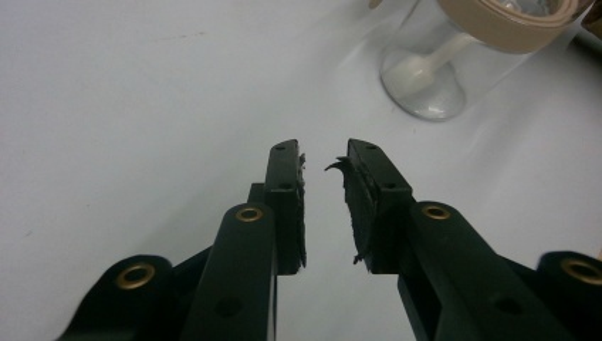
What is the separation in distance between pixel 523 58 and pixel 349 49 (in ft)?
0.398

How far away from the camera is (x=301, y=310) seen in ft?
0.558

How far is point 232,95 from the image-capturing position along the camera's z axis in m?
0.215

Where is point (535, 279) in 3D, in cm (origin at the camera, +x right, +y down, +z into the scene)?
(4.7, 2.2, 6.2)

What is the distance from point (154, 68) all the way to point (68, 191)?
3.76 inches

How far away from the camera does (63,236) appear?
0.163 meters

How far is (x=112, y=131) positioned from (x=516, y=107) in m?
0.311

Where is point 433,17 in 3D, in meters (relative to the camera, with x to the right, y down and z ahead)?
(0.077, -0.089, 0.177)

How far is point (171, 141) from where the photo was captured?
0.637 ft

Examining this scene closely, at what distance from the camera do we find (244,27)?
9.46 inches

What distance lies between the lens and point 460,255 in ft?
0.198

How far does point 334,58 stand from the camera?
245 millimetres

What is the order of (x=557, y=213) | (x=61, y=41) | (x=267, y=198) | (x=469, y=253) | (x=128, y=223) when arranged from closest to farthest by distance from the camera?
(x=469, y=253) → (x=267, y=198) → (x=128, y=223) → (x=61, y=41) → (x=557, y=213)

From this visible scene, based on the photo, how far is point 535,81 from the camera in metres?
0.280

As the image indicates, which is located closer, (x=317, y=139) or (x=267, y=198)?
(x=267, y=198)

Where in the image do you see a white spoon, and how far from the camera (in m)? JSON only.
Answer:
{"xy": [428, 64], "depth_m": 0.202}

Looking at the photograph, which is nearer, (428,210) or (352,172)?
(428,210)

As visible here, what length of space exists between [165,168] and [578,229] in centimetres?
29.3
